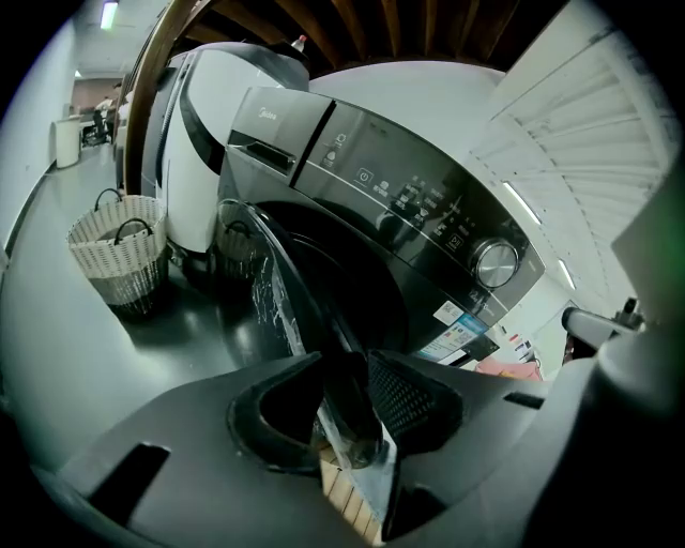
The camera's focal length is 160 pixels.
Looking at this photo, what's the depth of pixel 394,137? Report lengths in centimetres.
14.8 centimetres.
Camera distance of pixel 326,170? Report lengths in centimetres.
18.5 centimetres from the camera.
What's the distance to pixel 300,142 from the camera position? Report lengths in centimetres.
About 17.6 centimetres from the camera.
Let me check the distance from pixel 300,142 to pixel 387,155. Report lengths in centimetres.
They're about 11.6 centimetres apart.
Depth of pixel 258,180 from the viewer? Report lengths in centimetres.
Roughly 22.2 centimetres.
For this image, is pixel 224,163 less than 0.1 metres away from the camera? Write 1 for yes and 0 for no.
0
